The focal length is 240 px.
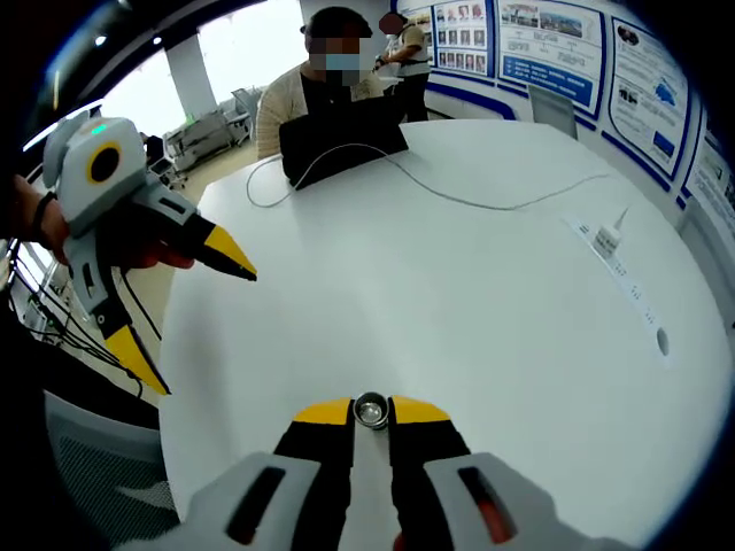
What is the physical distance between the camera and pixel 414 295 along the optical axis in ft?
0.71

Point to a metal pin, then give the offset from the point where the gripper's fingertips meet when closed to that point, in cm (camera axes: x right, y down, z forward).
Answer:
(370, 409), offset (-0.5, -0.1, -1.9)

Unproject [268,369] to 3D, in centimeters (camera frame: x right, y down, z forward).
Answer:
(-9.0, 7.3, 18.6)

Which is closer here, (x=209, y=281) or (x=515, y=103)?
(x=209, y=281)

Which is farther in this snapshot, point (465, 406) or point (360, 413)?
point (465, 406)

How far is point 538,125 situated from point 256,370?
1018 mm

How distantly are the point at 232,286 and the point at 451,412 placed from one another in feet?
0.84

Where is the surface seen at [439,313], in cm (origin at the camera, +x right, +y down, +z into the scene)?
(5.8, 2.5, 20.3)

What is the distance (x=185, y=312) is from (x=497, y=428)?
1.125ft

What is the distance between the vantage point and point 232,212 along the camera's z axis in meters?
0.34

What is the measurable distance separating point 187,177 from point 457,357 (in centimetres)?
435.8

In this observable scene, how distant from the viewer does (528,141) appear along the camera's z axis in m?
0.45

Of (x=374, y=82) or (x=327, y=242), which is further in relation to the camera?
(x=374, y=82)

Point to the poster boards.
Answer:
[540,47]

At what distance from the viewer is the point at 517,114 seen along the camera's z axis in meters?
1.64

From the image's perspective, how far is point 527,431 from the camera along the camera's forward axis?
0.432 feet

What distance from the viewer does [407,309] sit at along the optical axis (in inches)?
8.22

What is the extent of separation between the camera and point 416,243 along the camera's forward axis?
25.5 cm

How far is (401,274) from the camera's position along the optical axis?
0.761 ft
